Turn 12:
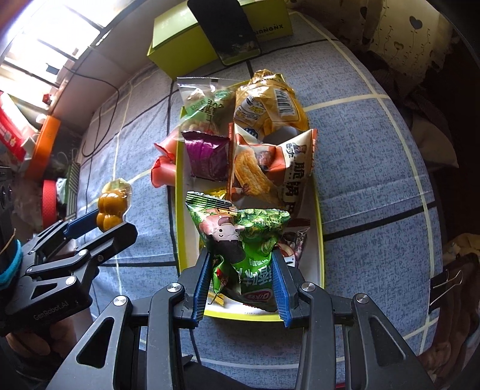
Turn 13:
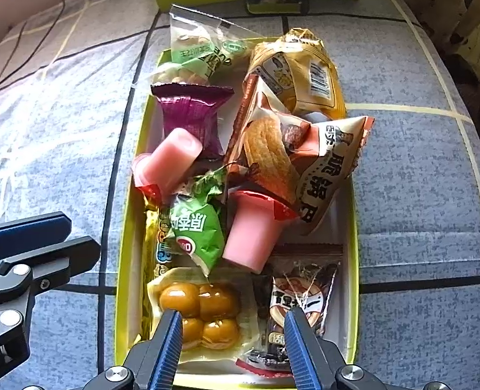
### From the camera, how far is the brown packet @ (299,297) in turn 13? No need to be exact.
18 centimeters

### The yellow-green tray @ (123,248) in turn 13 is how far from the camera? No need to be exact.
19 centimeters

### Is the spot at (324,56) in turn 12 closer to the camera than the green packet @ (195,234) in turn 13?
No

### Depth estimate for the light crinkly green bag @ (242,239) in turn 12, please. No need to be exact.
11 centimeters

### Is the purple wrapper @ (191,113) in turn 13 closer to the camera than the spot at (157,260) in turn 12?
Yes

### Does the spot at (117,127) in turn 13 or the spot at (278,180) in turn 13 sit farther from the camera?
The spot at (117,127) in turn 13

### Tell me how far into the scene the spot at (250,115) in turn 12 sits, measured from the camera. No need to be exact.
18 centimeters

